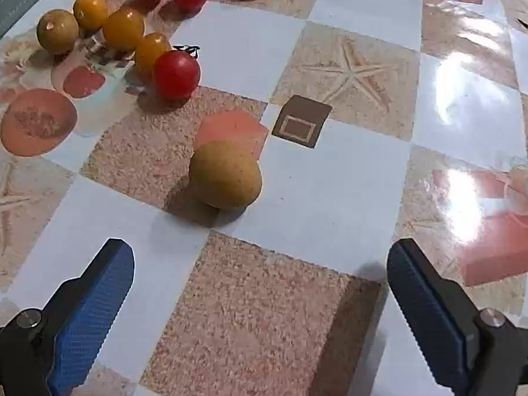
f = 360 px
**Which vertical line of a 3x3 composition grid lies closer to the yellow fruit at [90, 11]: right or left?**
left

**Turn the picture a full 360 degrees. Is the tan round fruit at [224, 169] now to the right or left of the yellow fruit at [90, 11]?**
right

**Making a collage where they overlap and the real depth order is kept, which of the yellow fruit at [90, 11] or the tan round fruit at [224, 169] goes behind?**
the yellow fruit

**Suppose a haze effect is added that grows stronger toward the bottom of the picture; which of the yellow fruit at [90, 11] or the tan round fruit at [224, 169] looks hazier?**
the tan round fruit

